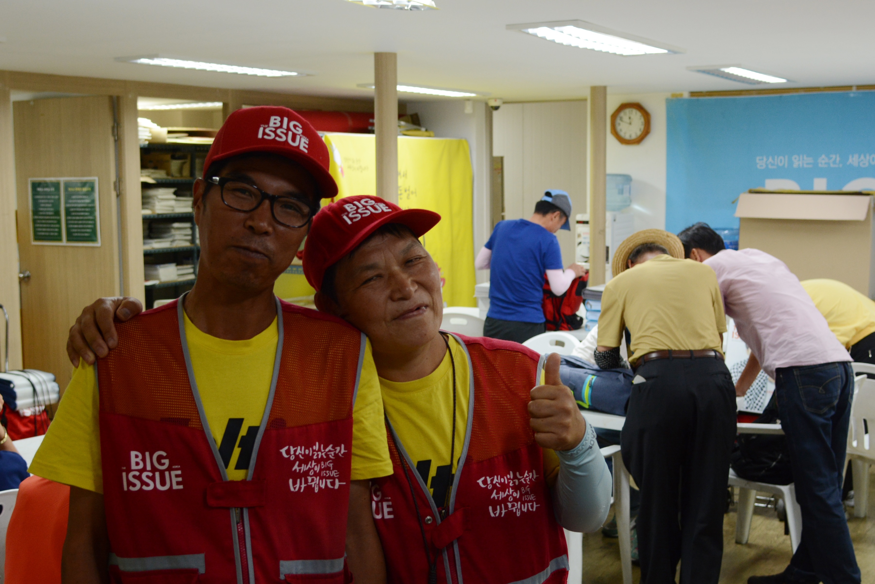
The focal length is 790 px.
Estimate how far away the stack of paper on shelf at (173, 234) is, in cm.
669.9
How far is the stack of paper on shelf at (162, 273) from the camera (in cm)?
652.0
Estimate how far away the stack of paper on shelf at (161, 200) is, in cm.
647.7
